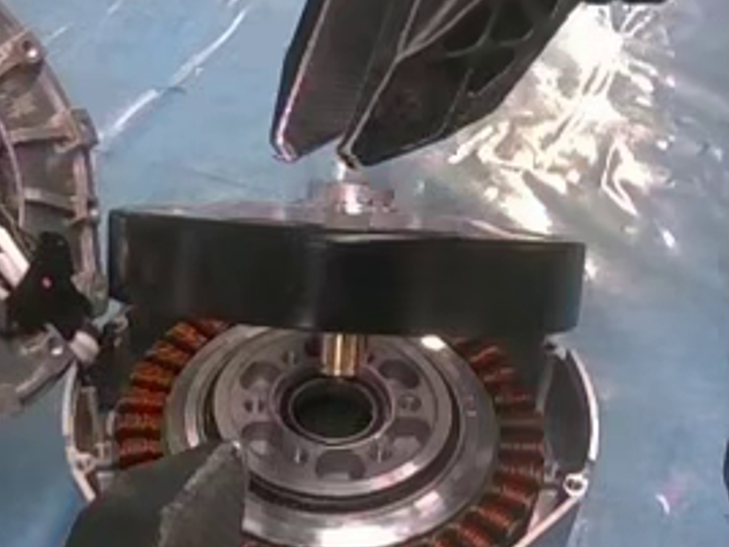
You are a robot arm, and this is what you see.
checking depth order, the motor housing at 341,510 or the spot at pixel 55,131 nearer the camera?
=> motor housing at 341,510
Give me the direct distance from the spot at pixel 240,434 to the spot at pixel 518,385. (in cm) Number only.
=> 5.1
the depth at the spot at pixel 518,385 (cm)? Number only.
=> 19.2
Estimate the camera's range to the spot at pixel 240,434. (in cm) Number only.
=> 17.9
